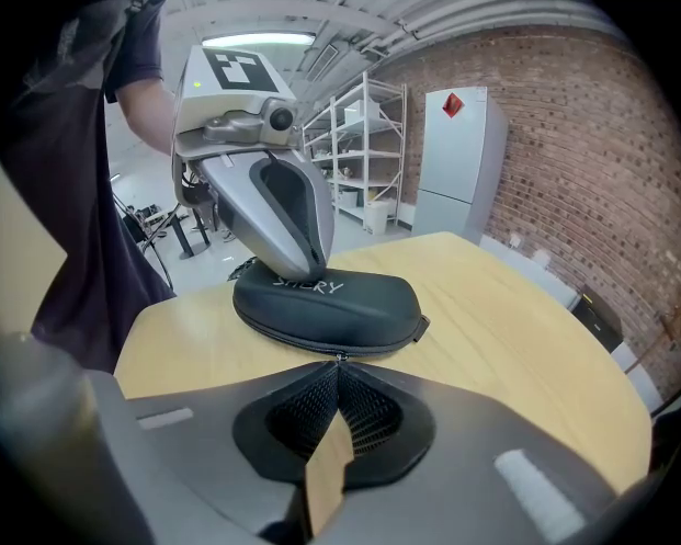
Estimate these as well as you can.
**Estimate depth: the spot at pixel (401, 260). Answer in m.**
I'd estimate 0.242 m.

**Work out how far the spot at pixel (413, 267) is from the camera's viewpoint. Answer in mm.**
It's roughly 227 mm from the lens.

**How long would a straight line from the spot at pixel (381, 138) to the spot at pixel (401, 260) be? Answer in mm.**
Just about 2793 mm.

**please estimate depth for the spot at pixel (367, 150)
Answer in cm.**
165.5 cm, roughly.

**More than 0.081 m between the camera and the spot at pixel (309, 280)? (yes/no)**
yes

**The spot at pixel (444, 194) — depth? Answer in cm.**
Its depth is about 110.7 cm.

